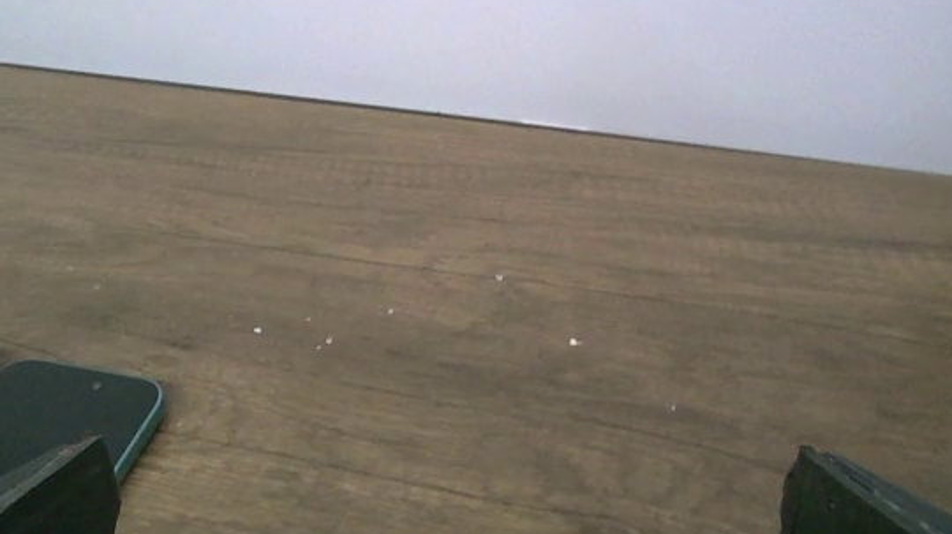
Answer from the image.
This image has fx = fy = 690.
If we only count the gripper's forward direction, how far is the phone at pixel (x=37, y=406) from the fingertips, in centimeters? No need to be exact.
13 cm.

In the left-right direction, how far is the phone at pixel (x=37, y=406) from the fingers, in centimeters? No need to be exact.
16 cm left.

